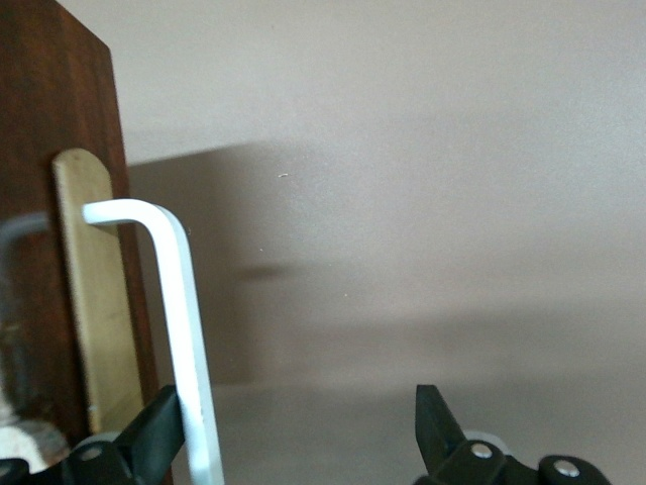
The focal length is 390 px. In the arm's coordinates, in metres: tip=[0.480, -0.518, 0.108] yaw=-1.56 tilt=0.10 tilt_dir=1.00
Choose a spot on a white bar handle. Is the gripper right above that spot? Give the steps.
White bar handle: at (163, 224)
Spot straight below the gripper: (325, 328)
Error right in the image ~ -0.046 m
Error up in the image ~ 0.072 m
Image right, in the arm's axes = (cos(yaw), sin(yaw)) = (cos(-1.56), sin(-1.56)) = (0.011, -1.000)
Image up, in the arm's axes = (-sin(yaw), cos(yaw)) = (1.000, 0.011)
Move = error right * image right + error up * image up = -0.046 * (0.011, -1.000) + 0.072 * (1.000, 0.011) = (0.071, 0.047) m
New position = tip + move = (0.480, -0.518) + (0.071, 0.047) = (0.551, -0.471) m
Length of the move = sqrt(0.071**2 + 0.047**2) = 0.085 m
Lined up (within 0.02 m)? 0.085 >= 0.02, so no
